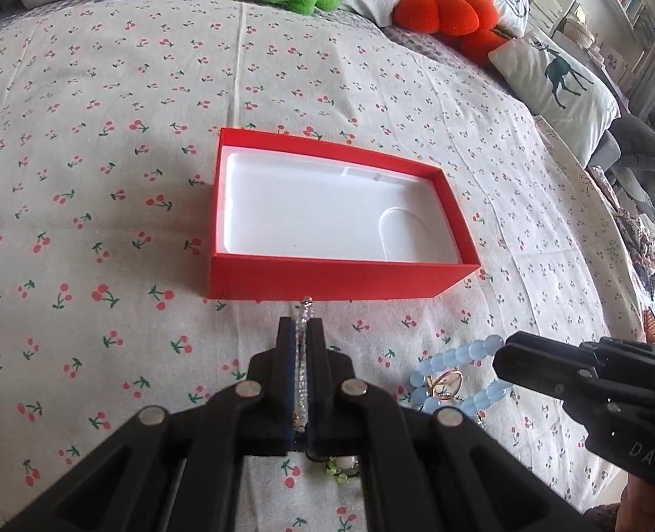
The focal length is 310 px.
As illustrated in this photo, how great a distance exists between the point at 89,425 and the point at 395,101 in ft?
1.486

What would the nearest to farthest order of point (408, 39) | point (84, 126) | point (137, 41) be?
point (84, 126)
point (137, 41)
point (408, 39)

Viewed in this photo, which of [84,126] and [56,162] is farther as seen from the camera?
[84,126]

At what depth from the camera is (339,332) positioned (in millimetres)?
198

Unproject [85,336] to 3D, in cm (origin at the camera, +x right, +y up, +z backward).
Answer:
(-13.4, -4.2, -13.1)

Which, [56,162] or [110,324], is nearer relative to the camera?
[110,324]

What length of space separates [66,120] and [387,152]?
313 mm

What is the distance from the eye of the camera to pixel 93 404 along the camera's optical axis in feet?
0.389

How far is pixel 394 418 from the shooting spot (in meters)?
0.068

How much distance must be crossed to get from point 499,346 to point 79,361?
0.226 meters

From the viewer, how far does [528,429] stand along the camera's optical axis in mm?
206

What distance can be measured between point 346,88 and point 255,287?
27.3cm

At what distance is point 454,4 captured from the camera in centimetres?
53.0

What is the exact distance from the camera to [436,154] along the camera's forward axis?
35.1 cm

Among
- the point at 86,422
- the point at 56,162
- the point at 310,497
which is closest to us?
the point at 86,422

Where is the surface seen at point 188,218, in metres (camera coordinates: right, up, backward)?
(-0.093, 0.032, -0.193)

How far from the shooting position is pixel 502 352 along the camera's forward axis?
5.16 inches

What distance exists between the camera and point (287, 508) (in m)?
0.133

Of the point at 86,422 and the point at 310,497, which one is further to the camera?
the point at 310,497

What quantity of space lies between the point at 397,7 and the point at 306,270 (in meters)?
0.813

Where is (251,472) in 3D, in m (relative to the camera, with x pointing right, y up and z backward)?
(-0.038, -0.113, -0.138)

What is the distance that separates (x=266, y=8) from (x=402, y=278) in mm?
427

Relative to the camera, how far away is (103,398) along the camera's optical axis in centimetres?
12.3
